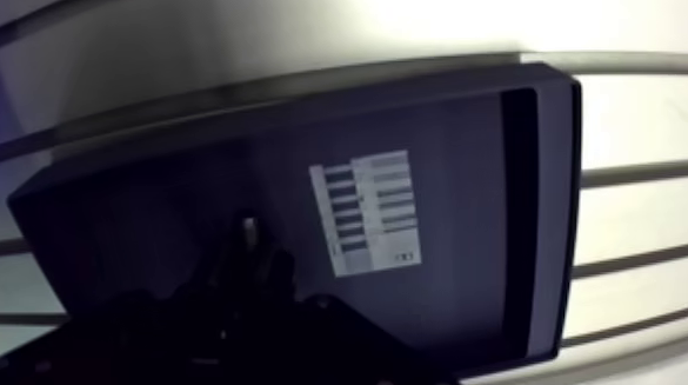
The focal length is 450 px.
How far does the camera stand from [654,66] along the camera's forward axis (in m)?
0.154

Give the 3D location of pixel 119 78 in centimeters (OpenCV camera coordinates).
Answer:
(-8.5, -4.4, 15.2)

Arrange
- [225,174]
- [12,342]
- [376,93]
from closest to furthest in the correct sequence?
1. [376,93]
2. [225,174]
3. [12,342]

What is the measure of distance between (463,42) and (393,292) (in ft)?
0.344

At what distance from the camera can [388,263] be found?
181mm

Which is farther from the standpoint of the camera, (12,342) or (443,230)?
(12,342)

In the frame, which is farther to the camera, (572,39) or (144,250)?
(144,250)

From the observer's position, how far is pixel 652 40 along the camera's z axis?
0.144 meters

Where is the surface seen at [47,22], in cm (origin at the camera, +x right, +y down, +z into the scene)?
(-11.8, -7.0, 14.3)

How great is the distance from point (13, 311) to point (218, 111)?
18.5 cm

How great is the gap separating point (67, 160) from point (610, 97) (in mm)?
223

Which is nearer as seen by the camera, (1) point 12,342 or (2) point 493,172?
(2) point 493,172

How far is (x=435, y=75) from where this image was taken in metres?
0.150

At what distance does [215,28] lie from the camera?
146 mm

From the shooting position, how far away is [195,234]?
174 millimetres

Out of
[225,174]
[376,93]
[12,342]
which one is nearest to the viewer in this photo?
[376,93]

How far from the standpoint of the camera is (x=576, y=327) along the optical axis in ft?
0.692

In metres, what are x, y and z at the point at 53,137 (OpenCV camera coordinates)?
(-0.126, -0.026, 0.165)

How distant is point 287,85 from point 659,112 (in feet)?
0.513

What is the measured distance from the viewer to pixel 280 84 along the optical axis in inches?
6.26

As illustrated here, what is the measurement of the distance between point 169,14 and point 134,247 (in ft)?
0.317

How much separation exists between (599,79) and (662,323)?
0.167m

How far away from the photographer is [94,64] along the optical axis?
0.489ft
